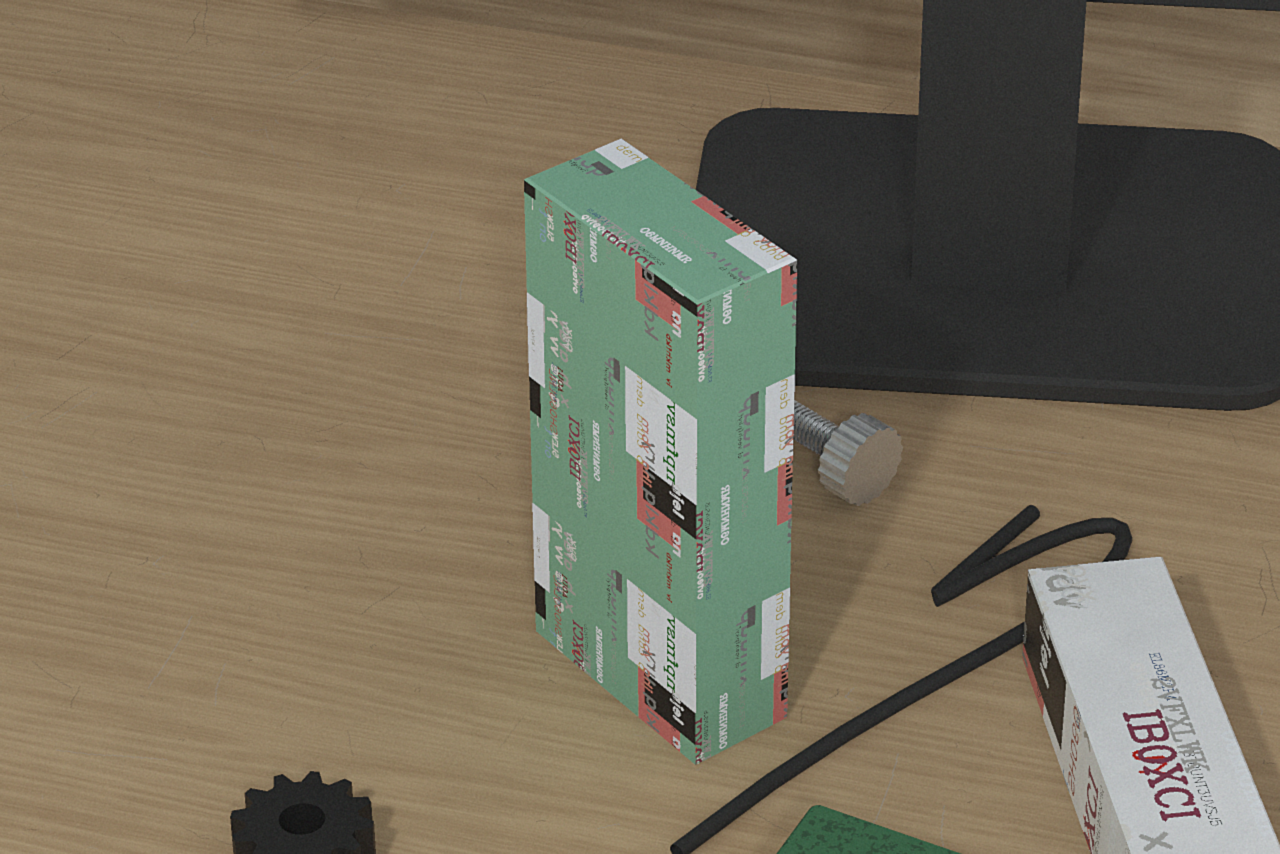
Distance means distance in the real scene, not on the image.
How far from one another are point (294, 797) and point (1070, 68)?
15.10 inches

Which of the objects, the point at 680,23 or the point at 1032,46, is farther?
the point at 680,23

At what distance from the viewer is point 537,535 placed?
1244 millimetres

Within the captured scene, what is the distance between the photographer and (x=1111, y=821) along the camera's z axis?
1152 millimetres

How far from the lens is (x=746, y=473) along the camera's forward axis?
1.165m

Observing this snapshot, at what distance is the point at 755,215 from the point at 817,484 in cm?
15.1

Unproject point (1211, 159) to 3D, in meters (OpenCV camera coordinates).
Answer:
(0.213, -0.100, 1.476)

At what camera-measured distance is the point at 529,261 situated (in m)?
1.183

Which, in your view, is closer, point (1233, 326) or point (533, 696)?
point (533, 696)

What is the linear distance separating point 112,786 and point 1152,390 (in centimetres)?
38.9

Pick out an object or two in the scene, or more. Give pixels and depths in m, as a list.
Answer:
- box [661,445]: 1.161 m

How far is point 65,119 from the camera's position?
4.993ft

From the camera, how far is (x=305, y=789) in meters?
1.179

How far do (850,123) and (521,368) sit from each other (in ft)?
0.619

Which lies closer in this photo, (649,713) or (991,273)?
(649,713)

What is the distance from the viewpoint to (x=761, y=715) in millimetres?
1226

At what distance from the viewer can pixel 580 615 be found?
1241 millimetres

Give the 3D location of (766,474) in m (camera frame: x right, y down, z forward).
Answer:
(0.037, 0.014, 1.171)
